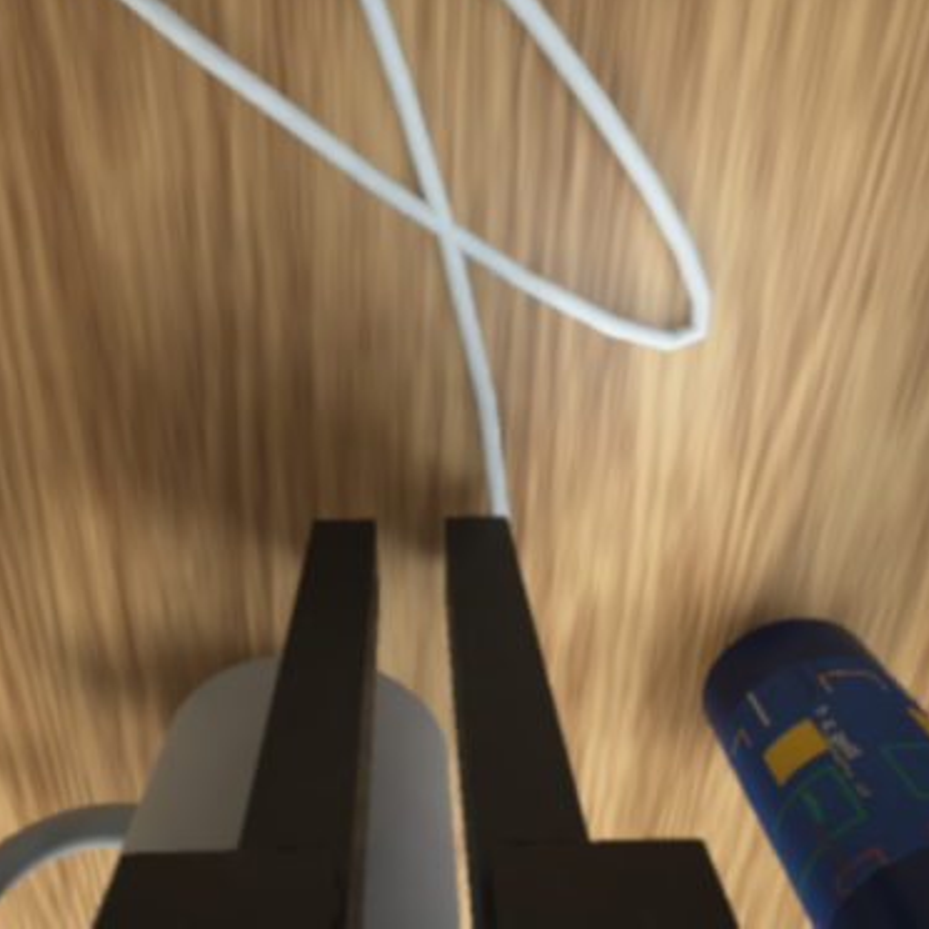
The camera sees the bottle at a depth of 13.8 cm.
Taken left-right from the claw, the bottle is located 8.5 cm to the right.
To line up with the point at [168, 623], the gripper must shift left.
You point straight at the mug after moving 3.9 cm to the left and 3.6 cm down.
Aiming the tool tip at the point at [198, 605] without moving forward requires 5.1 cm to the left and 2.0 cm down.
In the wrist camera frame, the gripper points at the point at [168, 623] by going down.
